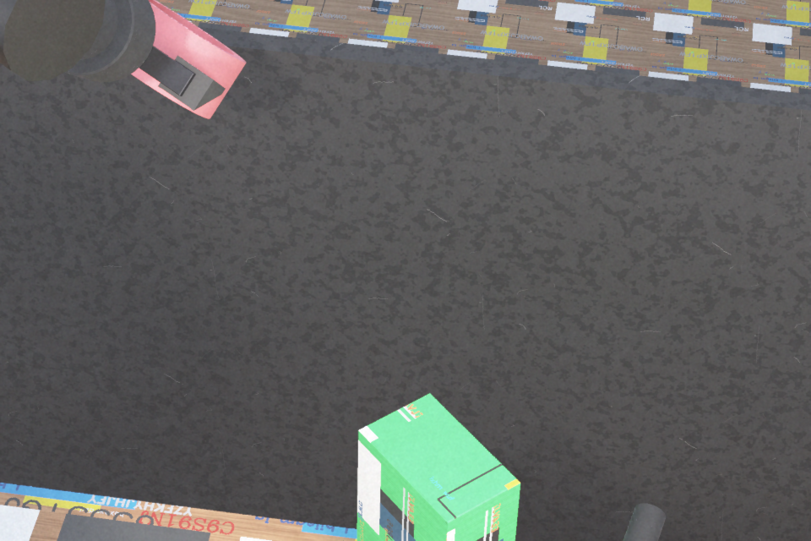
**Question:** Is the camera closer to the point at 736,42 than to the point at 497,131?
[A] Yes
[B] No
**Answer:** B

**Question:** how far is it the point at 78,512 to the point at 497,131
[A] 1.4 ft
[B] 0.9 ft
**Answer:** A

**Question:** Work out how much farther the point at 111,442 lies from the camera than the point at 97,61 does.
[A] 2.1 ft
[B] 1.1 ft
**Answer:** A

